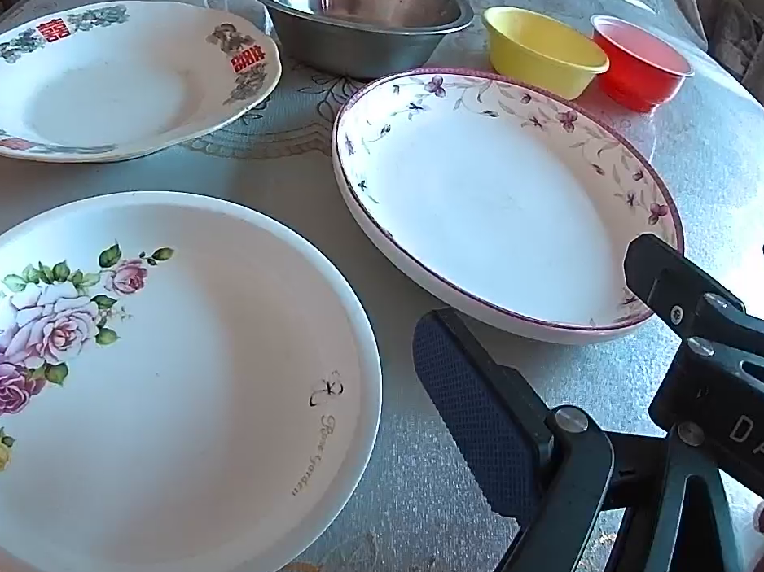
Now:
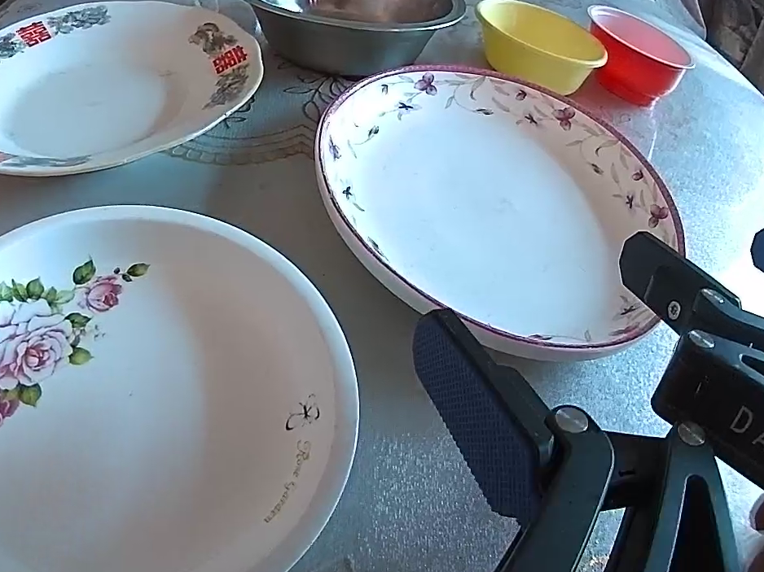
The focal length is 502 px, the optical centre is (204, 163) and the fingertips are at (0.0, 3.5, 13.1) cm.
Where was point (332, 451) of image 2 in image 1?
[357, 427]
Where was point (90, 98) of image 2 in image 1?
[109, 93]
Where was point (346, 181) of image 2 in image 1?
[360, 175]
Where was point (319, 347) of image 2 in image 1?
[343, 327]
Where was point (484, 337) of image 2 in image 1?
[495, 320]
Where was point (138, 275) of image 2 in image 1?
[162, 259]
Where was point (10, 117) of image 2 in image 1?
[32, 109]
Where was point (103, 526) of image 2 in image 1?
[131, 503]
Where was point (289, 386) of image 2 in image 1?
[313, 364]
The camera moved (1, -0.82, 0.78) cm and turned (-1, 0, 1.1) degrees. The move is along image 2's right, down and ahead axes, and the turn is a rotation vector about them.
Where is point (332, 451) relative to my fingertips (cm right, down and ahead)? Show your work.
Match in image 1: (357, 427)
Lens distortion: too large to triangulate
Estimated depth ≈ 11.7 cm
Right of the camera ≈ 3.5 cm
Down from the camera ≈ 7.9 cm
From the fingertips = (right, down, depth) − fingertips = (3.5, 7.9, 11.7) − (0.0, 3.5, 13.1) = (3.5, 4.4, -1.4) cm
If I closed now, would that point be between the fingertips? no
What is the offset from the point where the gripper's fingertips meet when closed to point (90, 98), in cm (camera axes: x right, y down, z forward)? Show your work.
Match in image 1: (109, 93)
Lens distortion: too large to triangulate
Estimated depth ≈ 30.7 cm
Right of the camera ≈ -7.2 cm
Down from the camera ≈ -4.1 cm
From the fingertips = (right, down, depth) − fingertips = (-7.2, -4.1, 30.7) − (0.0, 3.5, 13.1) = (-7.2, -7.6, 17.6) cm
If I closed now, would that point be between the fingertips? no
